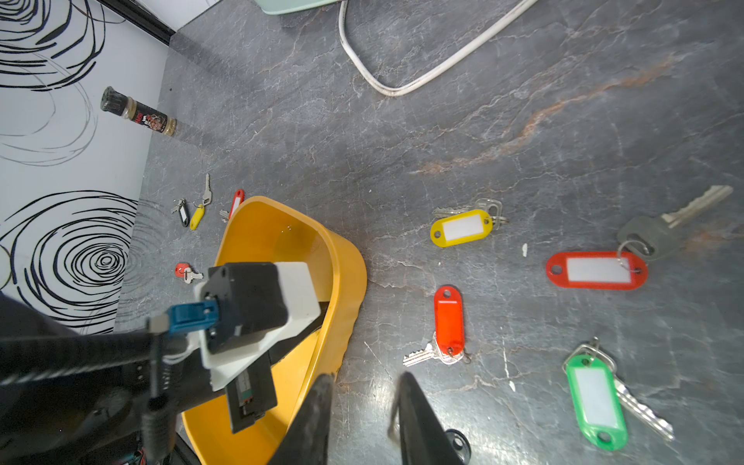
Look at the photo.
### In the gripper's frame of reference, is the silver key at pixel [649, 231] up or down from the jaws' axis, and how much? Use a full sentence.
Looking through the wrist camera, the vertical separation between the gripper's forward line and the silver key at pixel [649, 231] is 18 millimeters up.

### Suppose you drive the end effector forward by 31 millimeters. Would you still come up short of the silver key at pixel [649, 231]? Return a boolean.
True

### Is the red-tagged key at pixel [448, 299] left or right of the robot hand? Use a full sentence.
Relative to the end effector, the red-tagged key at pixel [448, 299] falls on the right.

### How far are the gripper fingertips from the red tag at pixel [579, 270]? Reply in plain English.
Straight-line range from the fingertips to the red tag at pixel [579, 270]: 160 millimeters.

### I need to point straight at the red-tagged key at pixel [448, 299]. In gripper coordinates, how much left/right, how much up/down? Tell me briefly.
Move 66 millimeters right and 52 millimeters down.

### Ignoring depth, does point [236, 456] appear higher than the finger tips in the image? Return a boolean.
False.

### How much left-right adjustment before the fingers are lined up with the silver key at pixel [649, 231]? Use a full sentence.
The left/right displacement of the silver key at pixel [649, 231] relative to the tool tip is 169 millimeters right.

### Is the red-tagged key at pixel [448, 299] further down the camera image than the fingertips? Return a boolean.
False.

